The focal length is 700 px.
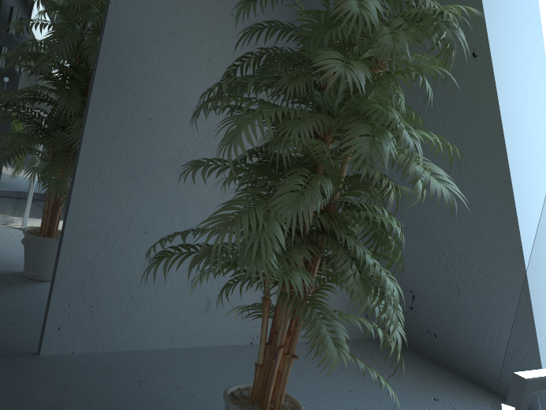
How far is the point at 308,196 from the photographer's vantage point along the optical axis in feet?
6.65

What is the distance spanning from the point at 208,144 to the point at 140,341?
98 cm

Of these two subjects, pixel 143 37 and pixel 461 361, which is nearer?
pixel 143 37

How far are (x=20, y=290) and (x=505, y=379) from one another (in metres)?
2.58

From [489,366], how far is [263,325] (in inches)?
73.2

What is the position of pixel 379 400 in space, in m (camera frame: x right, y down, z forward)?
(0.51, 0.93, 3.37)

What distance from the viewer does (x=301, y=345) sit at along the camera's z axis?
3.91 metres

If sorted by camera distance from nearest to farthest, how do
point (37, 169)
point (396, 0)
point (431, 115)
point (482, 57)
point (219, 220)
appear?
point (219, 220) → point (396, 0) → point (482, 57) → point (37, 169) → point (431, 115)

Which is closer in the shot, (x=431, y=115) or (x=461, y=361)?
(x=431, y=115)

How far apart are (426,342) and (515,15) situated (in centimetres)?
212

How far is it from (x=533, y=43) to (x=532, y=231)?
2.71 feet

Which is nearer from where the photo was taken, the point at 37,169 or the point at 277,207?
the point at 277,207

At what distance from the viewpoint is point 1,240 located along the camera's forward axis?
2824mm

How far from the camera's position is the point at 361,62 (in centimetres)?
216

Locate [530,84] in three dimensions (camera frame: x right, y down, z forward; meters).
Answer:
(1.04, -0.49, 2.81)

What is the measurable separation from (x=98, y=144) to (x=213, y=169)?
1.02 meters

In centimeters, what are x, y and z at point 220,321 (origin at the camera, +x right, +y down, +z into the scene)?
(-27, 59, 358)

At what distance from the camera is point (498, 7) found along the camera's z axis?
2.57m

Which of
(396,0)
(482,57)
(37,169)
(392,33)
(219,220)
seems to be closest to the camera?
(219,220)

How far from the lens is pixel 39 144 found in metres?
2.82

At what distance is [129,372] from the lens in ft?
10.0

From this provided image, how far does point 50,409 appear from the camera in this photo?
2591 millimetres

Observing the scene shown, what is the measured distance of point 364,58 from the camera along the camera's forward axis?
233 cm
